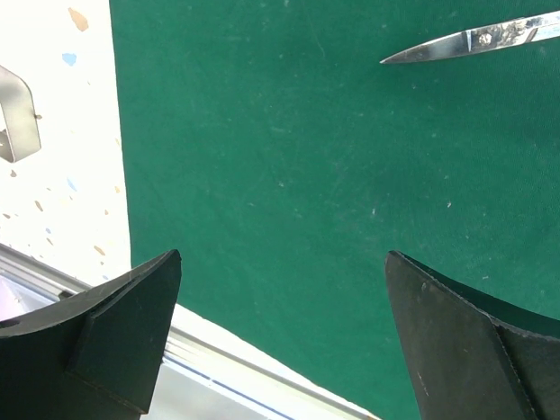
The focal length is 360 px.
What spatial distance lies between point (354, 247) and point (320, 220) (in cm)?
3.3

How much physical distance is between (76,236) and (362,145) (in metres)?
0.403

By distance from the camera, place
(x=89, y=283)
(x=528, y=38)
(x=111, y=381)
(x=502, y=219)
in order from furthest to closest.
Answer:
(x=89, y=283), (x=502, y=219), (x=528, y=38), (x=111, y=381)

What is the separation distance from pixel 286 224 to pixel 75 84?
0.218 m

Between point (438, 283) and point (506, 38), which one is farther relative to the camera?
point (506, 38)

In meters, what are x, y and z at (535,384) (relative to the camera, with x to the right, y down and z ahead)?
(0.044, 0.030, 0.059)

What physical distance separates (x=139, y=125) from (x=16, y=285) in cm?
57.6

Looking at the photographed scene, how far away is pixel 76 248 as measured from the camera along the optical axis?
0.479 meters

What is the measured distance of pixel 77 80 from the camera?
29.9cm

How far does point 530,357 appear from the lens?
60mm

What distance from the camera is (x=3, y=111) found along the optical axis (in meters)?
0.320

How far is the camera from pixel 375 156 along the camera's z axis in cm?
21.9

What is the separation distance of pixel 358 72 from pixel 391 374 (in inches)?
10.90

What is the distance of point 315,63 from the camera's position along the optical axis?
204mm

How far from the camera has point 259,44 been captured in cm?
21.2

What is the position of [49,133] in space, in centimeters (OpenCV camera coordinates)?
(-23.4, -7.7, 35.9)

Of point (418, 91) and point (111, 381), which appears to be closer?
point (111, 381)

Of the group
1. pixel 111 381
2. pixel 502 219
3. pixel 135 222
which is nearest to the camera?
pixel 111 381

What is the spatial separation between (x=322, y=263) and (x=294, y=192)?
0.068m

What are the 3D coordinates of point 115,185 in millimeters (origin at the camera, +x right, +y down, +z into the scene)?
(-165, -24, 357)

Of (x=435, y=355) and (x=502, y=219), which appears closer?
(x=435, y=355)

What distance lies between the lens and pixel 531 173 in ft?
0.608

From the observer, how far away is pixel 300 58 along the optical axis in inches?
8.12
